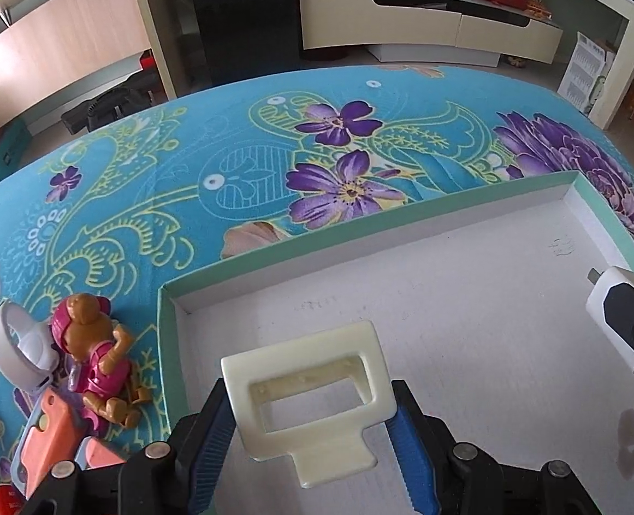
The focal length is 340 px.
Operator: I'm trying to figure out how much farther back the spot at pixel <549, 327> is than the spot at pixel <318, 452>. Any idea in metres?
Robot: 0.067 m
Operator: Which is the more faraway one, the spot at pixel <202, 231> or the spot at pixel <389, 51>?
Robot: The spot at pixel <389, 51>
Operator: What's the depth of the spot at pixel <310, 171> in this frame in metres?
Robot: 0.227 m
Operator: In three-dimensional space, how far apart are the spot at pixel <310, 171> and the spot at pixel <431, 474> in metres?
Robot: 0.198 m
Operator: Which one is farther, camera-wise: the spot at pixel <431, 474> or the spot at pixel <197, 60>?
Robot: The spot at pixel <197, 60>
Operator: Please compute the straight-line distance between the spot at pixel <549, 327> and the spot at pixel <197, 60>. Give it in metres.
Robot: 1.412 m
